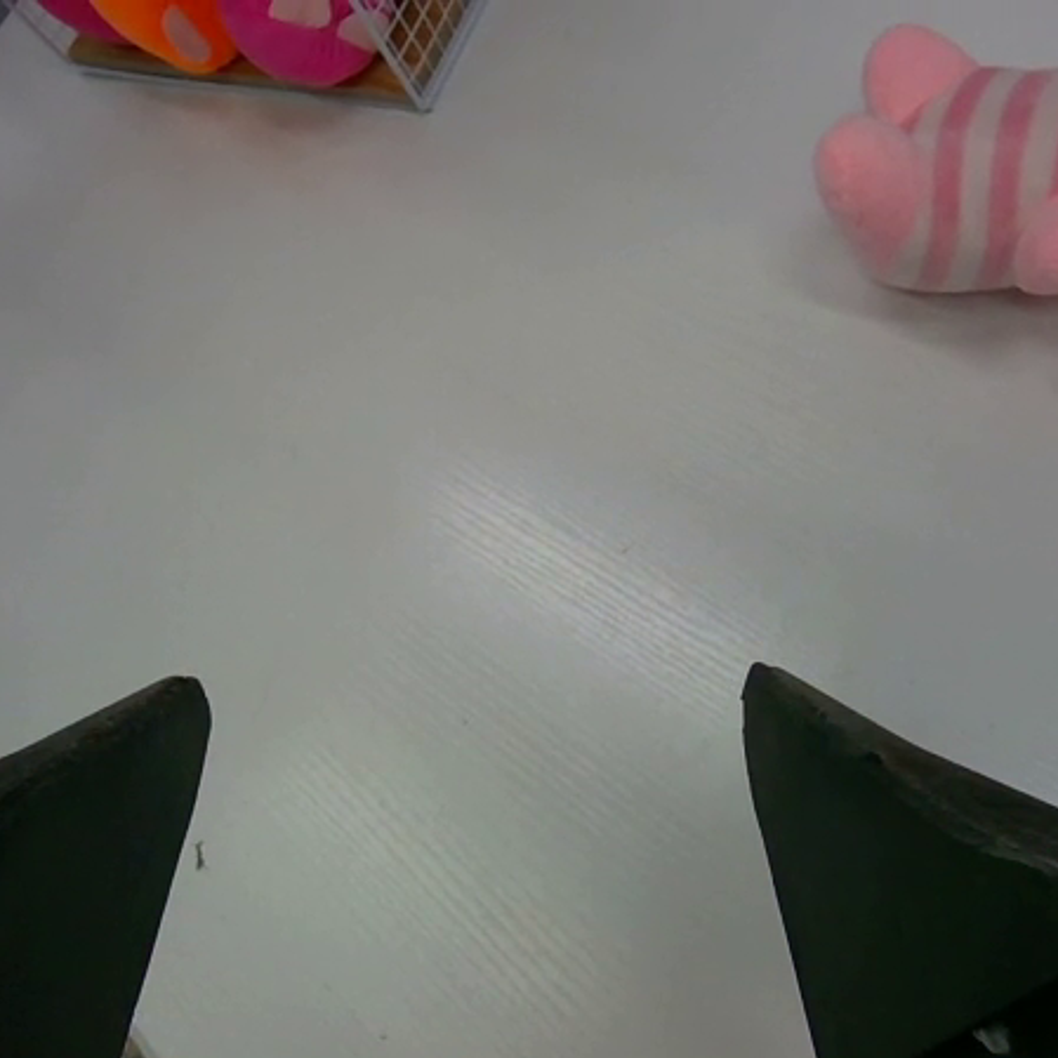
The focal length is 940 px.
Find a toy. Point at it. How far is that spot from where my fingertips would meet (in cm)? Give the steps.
Where the fingertips would meet: pixel (471, 693), depth ~ 14.9 cm
Toy: pixel (298, 41), depth ~ 44.9 cm
Ahead = object depth - fingertip depth = 44.9 - 14.9 = 30.0 cm
Right of the fingertips ~ -9.5 cm
Down from the fingertips ~ -27.8 cm
Total distance = sqrt(ahead**2 + right**2 + down**2) = sqrt(30.0**2 + (-9.5)**2 + (-27.8)**2) = 42.0 cm
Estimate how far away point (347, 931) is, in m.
0.37
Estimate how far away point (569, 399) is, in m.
0.41
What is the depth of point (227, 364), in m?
0.49
